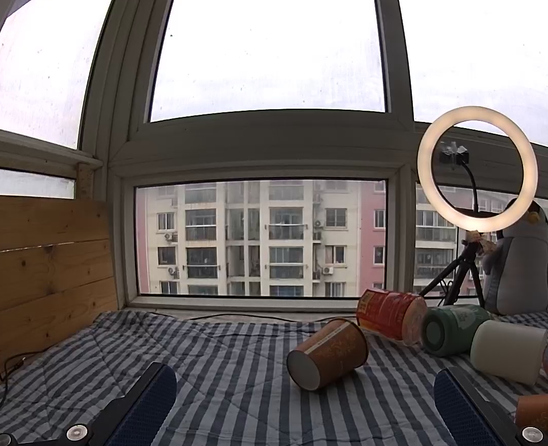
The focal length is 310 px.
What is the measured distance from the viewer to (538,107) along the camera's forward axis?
66.4 cm

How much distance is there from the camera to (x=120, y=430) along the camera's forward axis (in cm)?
6.3

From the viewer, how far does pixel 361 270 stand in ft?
2.407

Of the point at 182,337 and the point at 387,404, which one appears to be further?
the point at 182,337

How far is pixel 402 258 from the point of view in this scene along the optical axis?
67.0 cm

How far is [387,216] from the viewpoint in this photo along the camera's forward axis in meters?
0.709

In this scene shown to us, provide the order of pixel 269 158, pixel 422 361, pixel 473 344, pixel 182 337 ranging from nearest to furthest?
pixel 473 344 < pixel 422 361 < pixel 182 337 < pixel 269 158

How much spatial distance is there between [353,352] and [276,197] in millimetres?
471

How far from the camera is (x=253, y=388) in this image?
13.19 inches

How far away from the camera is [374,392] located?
1.003 ft

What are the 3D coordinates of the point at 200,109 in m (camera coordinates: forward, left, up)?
(0.734, 0.186, 0.285)

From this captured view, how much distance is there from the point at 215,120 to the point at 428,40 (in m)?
0.619

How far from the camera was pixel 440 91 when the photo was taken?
2.299 ft

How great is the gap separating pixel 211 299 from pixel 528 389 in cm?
68.6

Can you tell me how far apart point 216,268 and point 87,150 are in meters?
0.464

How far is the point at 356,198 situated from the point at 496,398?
54.6cm

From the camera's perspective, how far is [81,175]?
0.640 meters

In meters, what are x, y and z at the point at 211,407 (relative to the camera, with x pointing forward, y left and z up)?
(0.289, 0.072, -0.192)

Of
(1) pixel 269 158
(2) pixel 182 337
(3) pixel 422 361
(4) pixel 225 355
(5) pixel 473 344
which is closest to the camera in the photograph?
(5) pixel 473 344

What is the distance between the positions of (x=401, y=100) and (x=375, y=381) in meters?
0.613

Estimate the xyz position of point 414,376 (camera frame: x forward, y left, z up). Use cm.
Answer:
(33.3, -17.6, -19.0)

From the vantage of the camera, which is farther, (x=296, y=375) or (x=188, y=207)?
(x=188, y=207)
